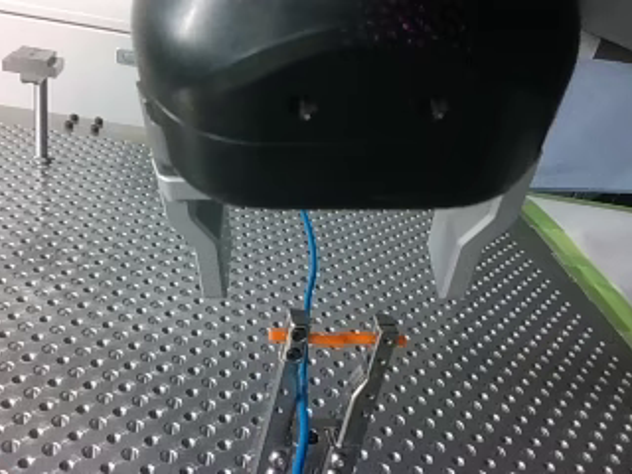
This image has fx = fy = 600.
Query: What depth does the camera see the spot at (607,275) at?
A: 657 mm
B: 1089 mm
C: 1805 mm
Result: A: 657 mm
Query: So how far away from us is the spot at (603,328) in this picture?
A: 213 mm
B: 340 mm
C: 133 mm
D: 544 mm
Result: D: 544 mm
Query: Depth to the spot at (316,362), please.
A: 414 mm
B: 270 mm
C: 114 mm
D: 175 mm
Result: A: 414 mm
